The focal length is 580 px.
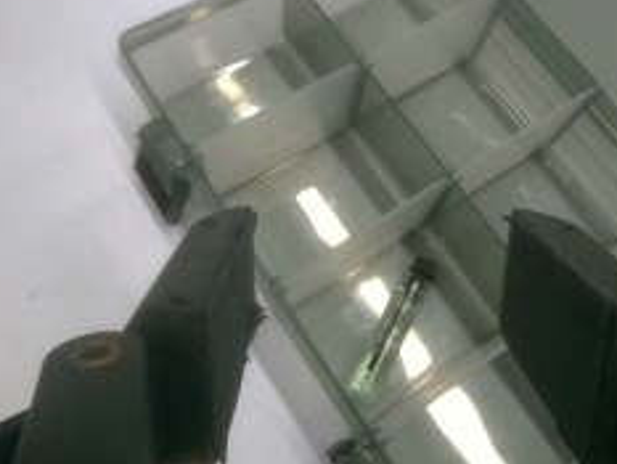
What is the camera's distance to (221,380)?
7.8 centimetres

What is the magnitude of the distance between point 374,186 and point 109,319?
10.4 cm

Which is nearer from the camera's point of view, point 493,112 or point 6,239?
point 6,239

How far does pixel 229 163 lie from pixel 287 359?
0.068 metres

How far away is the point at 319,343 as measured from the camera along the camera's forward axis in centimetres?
19.6

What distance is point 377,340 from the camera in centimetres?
19.7

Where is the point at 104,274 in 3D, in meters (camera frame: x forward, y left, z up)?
(0.201, 0.070, -0.014)

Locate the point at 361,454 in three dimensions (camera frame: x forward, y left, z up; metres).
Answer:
(0.154, -0.014, -0.059)

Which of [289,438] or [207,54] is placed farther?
[207,54]

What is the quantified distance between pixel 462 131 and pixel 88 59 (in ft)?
0.494

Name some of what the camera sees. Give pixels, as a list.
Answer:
- glass vial [395,322]

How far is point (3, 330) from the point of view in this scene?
0.193 meters

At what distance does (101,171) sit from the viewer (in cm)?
21.3

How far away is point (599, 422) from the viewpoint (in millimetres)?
74

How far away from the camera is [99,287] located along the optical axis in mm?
199

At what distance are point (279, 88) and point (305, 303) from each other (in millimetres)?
87

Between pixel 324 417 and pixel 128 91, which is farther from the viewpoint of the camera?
pixel 128 91

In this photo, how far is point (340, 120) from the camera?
0.212 meters
